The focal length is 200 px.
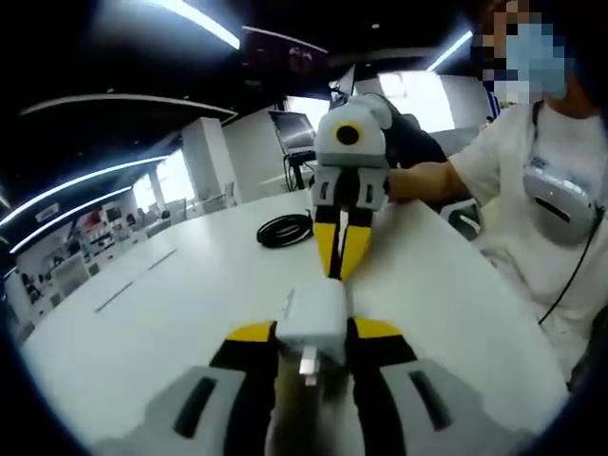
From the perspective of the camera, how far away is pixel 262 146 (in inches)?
182.72

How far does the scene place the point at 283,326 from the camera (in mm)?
94

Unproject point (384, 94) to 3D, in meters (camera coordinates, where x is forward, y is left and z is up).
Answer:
(3.839, -1.836, 3.221)

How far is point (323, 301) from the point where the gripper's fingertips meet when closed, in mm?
24

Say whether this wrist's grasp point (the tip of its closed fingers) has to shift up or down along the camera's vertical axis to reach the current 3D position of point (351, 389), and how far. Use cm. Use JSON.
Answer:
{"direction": "down", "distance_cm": 3.1}

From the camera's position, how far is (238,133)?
15.231ft

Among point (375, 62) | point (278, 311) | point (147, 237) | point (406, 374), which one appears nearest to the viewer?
point (406, 374)

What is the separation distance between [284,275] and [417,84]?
5.632 m

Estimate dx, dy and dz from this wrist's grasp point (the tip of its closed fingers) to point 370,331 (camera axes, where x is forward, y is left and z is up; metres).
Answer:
(-0.038, -0.033, -0.001)

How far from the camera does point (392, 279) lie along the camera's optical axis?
15.7cm

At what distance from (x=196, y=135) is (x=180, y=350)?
484.9 cm

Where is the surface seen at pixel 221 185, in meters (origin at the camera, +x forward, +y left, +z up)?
(4.031, 1.899, 0.904)

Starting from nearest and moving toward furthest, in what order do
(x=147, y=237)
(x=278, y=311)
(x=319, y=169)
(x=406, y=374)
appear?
(x=406, y=374) < (x=278, y=311) < (x=319, y=169) < (x=147, y=237)

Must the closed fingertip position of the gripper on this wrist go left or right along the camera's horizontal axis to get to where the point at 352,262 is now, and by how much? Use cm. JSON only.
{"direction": "right", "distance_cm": 4.2}

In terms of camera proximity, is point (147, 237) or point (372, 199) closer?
point (372, 199)

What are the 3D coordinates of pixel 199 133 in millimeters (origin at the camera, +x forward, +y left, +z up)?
(3664, 2469, 2106)

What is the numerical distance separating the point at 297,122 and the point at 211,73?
295.1 centimetres

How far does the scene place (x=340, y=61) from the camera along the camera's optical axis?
301.2 centimetres

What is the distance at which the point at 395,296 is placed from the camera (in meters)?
0.137

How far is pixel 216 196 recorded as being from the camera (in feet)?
12.125

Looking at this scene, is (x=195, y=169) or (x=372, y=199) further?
(x=195, y=169)

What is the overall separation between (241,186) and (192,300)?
205.26 inches

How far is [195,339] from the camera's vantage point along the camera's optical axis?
13.7 centimetres

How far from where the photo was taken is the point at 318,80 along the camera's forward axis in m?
0.930

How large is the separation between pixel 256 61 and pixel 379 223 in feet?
2.867

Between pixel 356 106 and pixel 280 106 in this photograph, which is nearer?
pixel 356 106

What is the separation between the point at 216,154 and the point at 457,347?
4.794 metres
